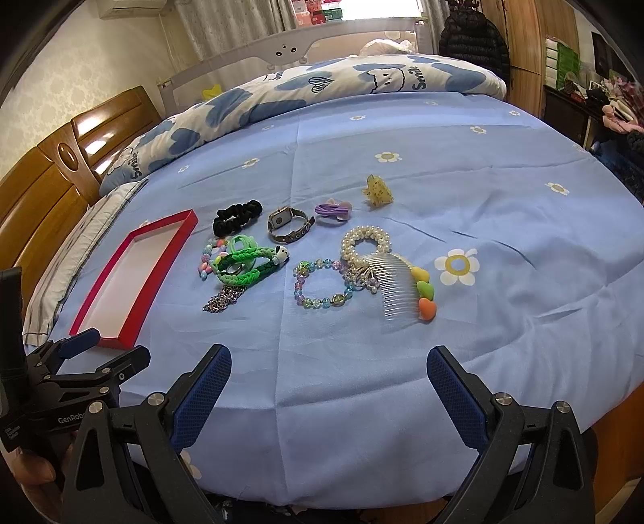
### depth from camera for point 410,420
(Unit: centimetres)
Looks like 14.7 centimeters.

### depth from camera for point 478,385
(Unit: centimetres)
Looks like 7.3 centimeters.

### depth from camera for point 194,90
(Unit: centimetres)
Looks like 123.0 centimeters.

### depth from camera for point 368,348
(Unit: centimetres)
Looks like 19.3 centimeters.

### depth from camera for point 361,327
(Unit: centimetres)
Looks like 20.8 centimeters.

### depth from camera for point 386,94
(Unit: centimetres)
Looks like 73.1 centimeters.

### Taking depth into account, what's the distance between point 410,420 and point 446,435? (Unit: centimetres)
roughly 3.0 centimeters

